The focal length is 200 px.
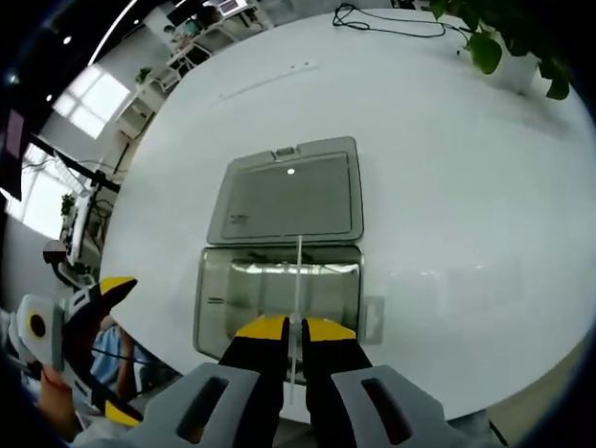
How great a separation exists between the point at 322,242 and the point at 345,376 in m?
0.110

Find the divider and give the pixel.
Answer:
[297,271]

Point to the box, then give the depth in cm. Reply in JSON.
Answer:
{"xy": [214, 291], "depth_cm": 20.1}

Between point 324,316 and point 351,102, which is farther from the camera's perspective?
point 351,102

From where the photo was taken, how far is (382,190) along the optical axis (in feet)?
0.648

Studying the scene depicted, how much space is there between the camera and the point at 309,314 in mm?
181

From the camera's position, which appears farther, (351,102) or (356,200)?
(351,102)

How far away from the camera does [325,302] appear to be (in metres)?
0.179

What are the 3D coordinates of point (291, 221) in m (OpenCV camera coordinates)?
(-0.006, -0.003, 0.193)

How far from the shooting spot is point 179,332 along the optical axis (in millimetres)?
229

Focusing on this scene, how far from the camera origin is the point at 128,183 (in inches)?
19.26

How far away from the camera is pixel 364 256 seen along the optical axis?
0.600 feet

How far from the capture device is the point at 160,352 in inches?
9.09

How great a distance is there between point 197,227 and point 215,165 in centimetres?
10.9

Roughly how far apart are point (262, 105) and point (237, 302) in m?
0.331

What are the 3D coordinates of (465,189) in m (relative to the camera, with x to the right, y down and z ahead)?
(0.180, -0.038, 0.162)

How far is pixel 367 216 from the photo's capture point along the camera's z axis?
0.195 meters

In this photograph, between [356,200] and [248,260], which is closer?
[356,200]

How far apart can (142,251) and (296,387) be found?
376 mm
